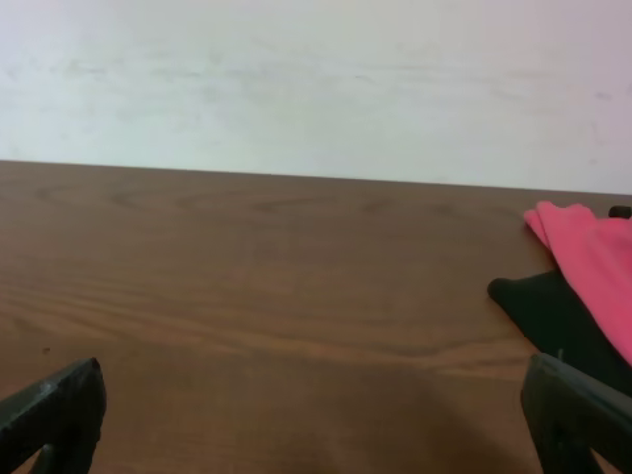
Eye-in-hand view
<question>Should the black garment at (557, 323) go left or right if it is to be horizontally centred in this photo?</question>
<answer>left</answer>
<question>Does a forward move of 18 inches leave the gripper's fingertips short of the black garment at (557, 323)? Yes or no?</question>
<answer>no</answer>
